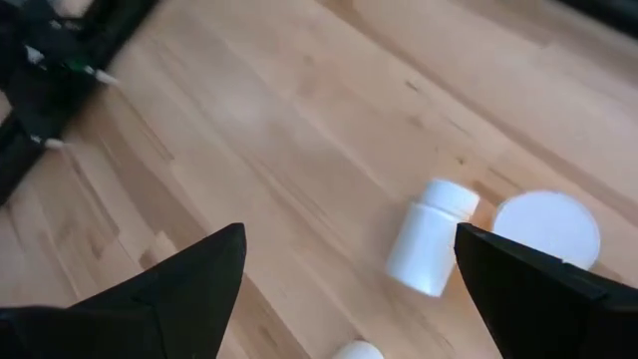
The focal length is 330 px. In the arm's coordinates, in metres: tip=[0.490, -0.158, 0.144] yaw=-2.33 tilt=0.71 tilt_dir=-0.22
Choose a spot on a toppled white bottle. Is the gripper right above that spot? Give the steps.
Toppled white bottle: pixel (429, 237)
Going straight down, the gripper lands at: (410, 244)
Gap right in the picture: about 0.011 m
Gap up in the picture: about 0.004 m
Picture right, in the arm's axes = (cos(yaw), sin(yaw)) = (cos(-2.33), sin(-2.33)) = (-0.688, -0.725)
Picture up, in the arm's axes = (-sin(yaw), cos(yaw)) = (0.725, -0.688)
Move = gap right * picture right + gap up * picture up = 0.011 * (-0.688, -0.725) + 0.004 * (0.725, -0.688) = (-0.005, -0.011) m
Target = tip + move = (0.490, -0.158) + (-0.005, -0.011) = (0.485, -0.169) m
Distance to move = sqrt((-0.005)^2 + (-0.011)^2) = 0.012 m
Lined up (within 0.02 m)? 0.012 < 0.02, so yes
